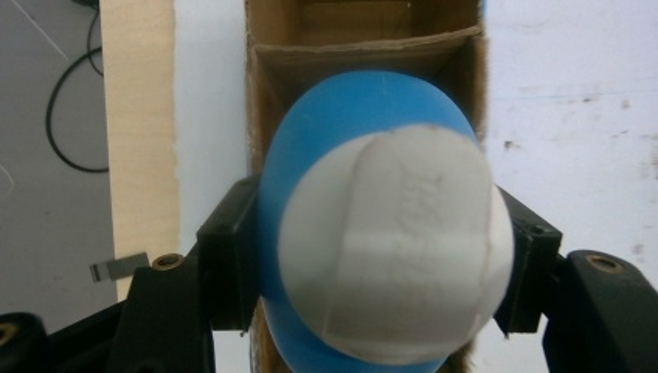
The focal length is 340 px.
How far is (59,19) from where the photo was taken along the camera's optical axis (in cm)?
99.9

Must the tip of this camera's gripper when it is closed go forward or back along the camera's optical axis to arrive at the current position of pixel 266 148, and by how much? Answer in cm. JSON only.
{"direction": "forward", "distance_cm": 4.2}

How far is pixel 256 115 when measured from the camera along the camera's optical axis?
5.69 inches

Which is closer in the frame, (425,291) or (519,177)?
(425,291)

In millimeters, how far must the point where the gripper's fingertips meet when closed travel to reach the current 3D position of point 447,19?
136

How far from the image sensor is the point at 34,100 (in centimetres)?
101.9

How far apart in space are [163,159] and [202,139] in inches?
2.01

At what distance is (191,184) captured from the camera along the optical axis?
32.4 centimetres

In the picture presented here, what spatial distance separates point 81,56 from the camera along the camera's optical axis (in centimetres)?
100.1

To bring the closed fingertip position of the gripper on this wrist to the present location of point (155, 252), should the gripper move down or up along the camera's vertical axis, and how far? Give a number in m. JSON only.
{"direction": "down", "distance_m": 0.059}

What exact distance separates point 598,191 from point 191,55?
0.387 m

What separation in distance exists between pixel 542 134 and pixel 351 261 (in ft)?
0.984

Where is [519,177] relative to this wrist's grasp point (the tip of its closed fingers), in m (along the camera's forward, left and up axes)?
(0.182, -0.157, 0.015)

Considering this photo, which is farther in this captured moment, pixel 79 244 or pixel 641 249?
pixel 79 244

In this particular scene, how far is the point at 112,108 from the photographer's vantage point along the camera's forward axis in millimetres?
339

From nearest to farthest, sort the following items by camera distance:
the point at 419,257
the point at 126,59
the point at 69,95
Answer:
the point at 419,257
the point at 126,59
the point at 69,95

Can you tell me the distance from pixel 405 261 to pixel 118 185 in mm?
365

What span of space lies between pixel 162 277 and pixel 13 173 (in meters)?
1.360

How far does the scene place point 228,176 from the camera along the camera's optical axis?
1.043 feet

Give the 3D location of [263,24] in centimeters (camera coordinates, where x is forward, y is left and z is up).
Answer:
(15.8, 3.1, 7.6)

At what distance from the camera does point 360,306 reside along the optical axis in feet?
0.205

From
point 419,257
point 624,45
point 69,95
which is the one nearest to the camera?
point 419,257

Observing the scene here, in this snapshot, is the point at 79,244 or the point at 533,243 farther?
the point at 79,244

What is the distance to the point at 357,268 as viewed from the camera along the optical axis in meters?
0.061

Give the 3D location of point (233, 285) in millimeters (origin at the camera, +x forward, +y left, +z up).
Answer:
(75, 21, -22)

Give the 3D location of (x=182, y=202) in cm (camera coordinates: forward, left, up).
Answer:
(32.6, 14.3, -1.5)

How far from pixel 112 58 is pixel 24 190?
1027 millimetres
